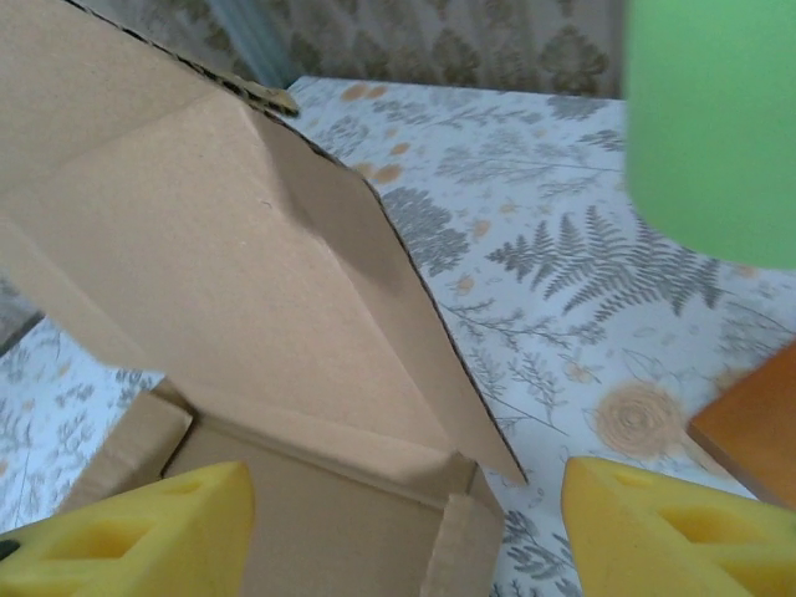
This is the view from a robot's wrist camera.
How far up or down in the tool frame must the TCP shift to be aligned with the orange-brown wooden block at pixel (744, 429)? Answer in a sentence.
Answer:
The up/down move of the end effector in its own frame that lines it up with the orange-brown wooden block at pixel (744, 429) is 8.3 centimeters down.
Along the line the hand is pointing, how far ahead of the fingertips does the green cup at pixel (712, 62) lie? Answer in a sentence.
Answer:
Counting only the direction the gripper points, the green cup at pixel (712, 62) is ahead of the jaw tips by 3.7 centimeters.
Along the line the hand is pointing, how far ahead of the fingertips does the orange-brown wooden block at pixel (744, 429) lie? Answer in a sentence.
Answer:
Counting only the direction the gripper points, the orange-brown wooden block at pixel (744, 429) is ahead of the jaw tips by 11.1 centimeters.
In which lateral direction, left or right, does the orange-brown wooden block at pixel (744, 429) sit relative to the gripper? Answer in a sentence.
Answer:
The side of the gripper that the orange-brown wooden block at pixel (744, 429) is on is the right.
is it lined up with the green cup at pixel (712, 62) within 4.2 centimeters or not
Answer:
No
